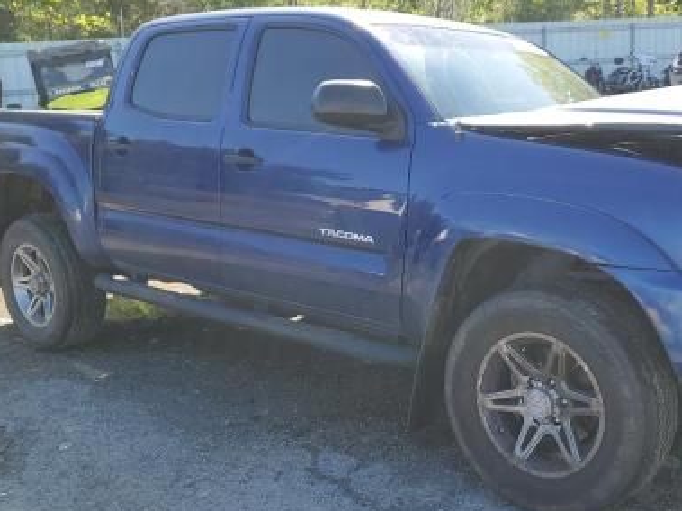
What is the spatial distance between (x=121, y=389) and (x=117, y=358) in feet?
1.88

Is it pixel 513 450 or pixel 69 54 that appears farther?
pixel 69 54

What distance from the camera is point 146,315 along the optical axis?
6.63 meters

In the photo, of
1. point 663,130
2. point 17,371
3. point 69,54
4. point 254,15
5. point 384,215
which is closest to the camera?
point 663,130

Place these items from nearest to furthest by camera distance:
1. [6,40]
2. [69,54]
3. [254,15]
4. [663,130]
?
1. [663,130]
2. [254,15]
3. [69,54]
4. [6,40]

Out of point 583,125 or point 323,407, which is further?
point 323,407

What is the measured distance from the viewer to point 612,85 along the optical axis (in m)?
21.9

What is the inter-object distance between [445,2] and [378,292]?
954 inches

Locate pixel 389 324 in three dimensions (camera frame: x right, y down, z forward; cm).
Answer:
(21, 29, 396)

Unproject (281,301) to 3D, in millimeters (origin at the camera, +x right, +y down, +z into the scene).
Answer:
(-273, 213, 4421)

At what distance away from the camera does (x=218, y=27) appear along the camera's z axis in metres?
4.86

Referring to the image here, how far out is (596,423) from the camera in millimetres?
3435

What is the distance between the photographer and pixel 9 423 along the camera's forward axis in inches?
188

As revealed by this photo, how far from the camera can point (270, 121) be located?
4.41 m

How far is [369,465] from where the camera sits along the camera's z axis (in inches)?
159

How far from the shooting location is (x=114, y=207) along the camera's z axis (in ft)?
17.2

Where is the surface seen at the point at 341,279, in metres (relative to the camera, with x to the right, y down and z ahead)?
(0.00, 0.10, 4.05)

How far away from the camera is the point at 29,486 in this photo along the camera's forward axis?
406 cm

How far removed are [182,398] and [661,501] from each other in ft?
8.24

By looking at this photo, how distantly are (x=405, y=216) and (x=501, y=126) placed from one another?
535mm

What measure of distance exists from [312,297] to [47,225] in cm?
230

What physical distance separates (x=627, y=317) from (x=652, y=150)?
0.61 metres
